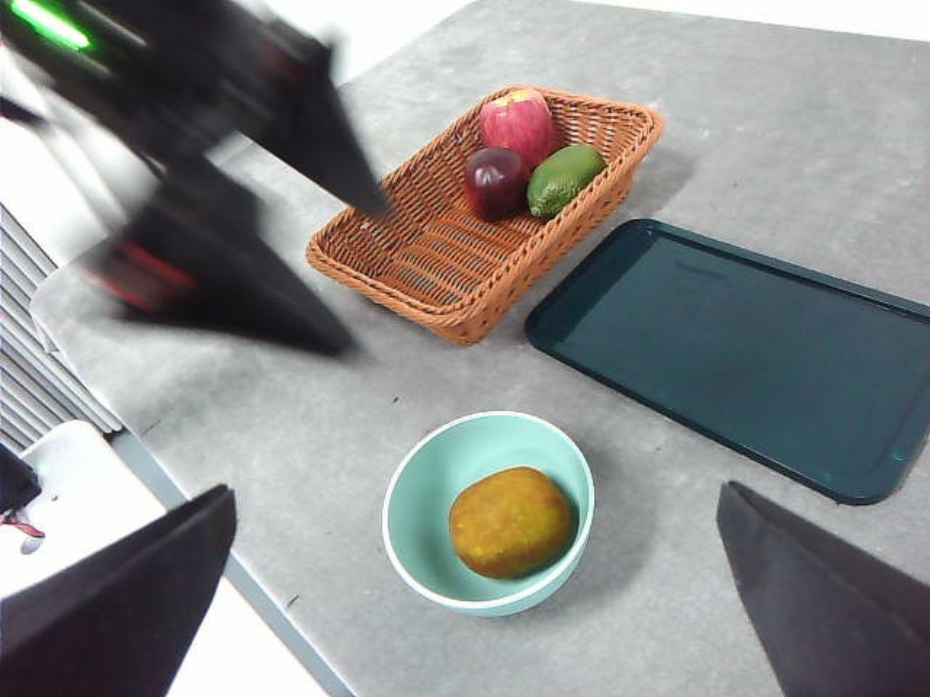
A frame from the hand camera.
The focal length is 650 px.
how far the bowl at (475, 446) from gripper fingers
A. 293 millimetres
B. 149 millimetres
A
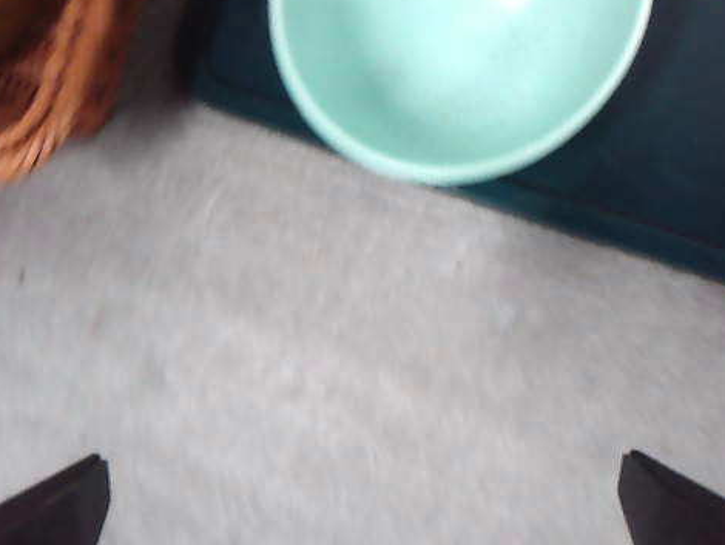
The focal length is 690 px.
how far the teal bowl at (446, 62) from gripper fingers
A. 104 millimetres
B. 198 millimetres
B
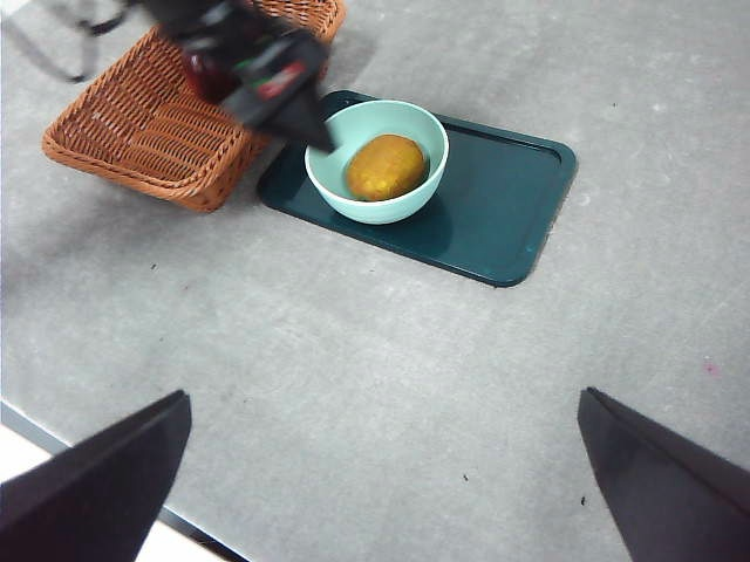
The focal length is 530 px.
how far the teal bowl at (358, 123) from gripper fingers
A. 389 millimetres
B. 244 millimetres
A
